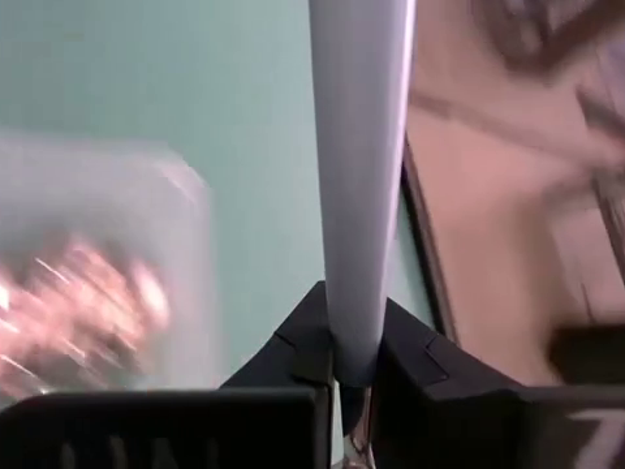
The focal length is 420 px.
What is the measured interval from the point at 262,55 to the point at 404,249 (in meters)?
0.243

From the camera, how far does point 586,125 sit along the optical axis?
3.551 meters

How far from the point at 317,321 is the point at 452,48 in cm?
292.1

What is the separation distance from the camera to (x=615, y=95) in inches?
153.03

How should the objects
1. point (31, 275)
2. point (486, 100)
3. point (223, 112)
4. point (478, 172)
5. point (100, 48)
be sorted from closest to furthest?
1. point (31, 275)
2. point (100, 48)
3. point (223, 112)
4. point (478, 172)
5. point (486, 100)

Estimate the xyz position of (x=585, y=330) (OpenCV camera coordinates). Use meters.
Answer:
(1.423, 0.499, 2.177)

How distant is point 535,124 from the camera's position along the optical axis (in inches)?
116.99

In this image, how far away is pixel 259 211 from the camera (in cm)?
35.4

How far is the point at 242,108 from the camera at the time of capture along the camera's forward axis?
1.239 feet

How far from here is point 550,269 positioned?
8.148ft

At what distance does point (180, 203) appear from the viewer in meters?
0.313

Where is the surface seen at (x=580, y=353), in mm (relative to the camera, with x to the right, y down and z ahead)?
(1320, 588, 2060)

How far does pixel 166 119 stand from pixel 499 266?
7.069 ft

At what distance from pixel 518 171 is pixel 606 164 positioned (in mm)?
1536

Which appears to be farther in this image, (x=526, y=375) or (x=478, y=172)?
(x=478, y=172)

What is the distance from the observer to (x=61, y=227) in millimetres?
260

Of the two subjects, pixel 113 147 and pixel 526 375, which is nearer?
pixel 113 147

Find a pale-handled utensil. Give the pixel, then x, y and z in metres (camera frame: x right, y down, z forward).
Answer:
(361, 170), at (0.007, -0.009, 0.058)
